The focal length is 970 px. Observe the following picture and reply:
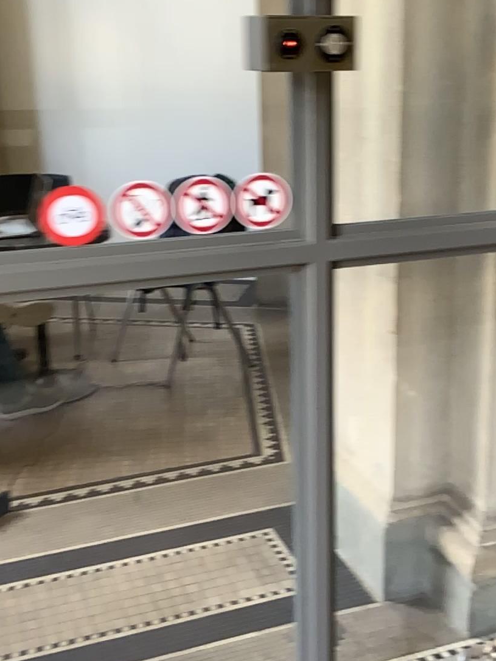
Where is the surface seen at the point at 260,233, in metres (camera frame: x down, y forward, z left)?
(-0.17, 1.71, -0.02)

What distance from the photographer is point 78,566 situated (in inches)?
116

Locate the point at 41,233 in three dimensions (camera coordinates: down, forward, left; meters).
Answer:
(-0.17, 1.70, 0.35)

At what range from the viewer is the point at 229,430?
12.7ft

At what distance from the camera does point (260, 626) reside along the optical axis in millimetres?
2606

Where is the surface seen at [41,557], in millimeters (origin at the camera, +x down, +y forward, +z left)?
(686, 3016, 620)

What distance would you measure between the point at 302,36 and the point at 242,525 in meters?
1.95

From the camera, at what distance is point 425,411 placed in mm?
2613

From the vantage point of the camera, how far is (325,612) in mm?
2011

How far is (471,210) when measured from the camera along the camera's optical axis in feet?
7.79

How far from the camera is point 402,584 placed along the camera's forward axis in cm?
274

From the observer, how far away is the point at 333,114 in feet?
8.13

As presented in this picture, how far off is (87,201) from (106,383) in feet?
8.91

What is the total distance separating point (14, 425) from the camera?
4.00m

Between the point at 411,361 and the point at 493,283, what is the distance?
319mm

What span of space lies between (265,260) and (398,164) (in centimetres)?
83
